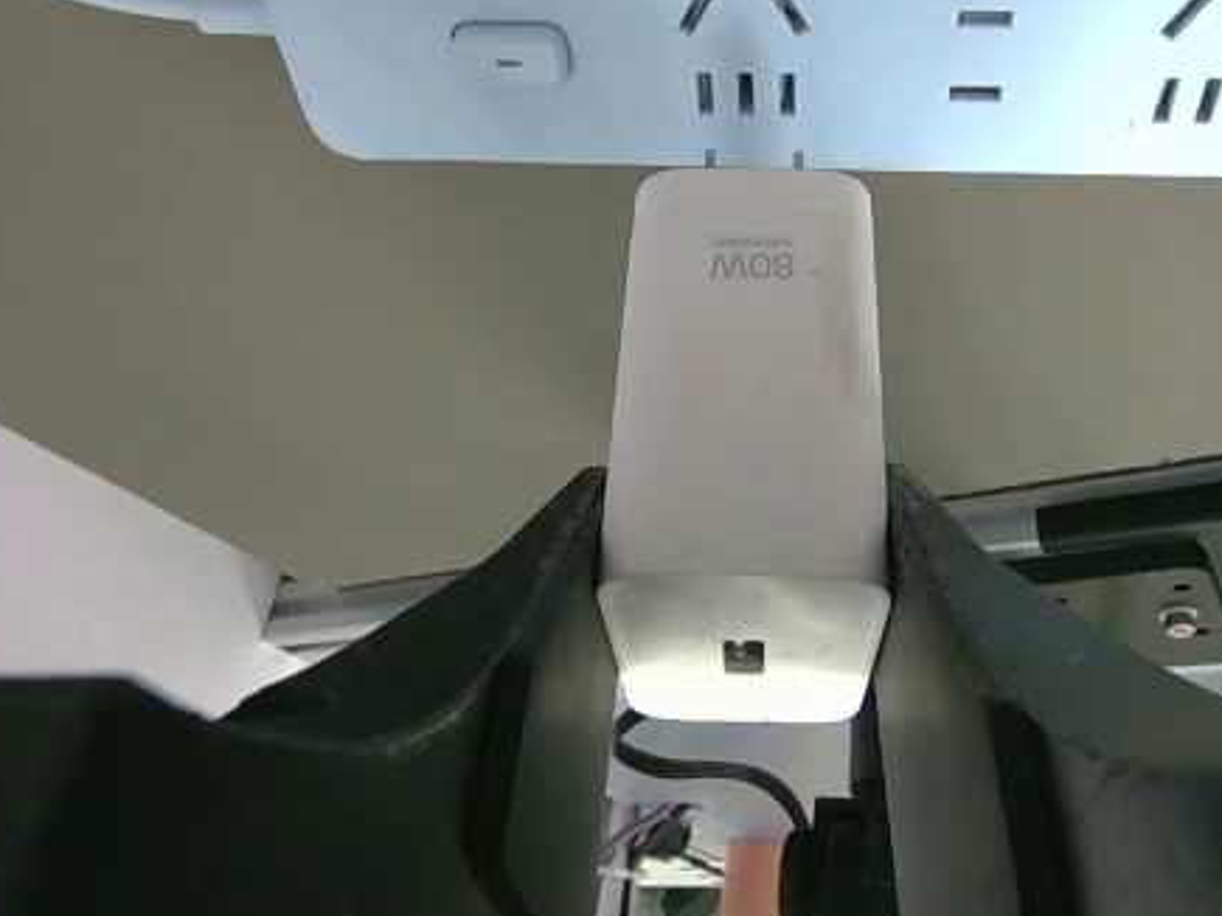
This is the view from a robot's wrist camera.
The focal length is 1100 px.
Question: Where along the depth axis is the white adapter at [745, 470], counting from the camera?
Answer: around 4.8 in

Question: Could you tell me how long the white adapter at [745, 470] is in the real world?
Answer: around 2.9 in

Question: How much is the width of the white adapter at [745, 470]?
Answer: around 1.2 in

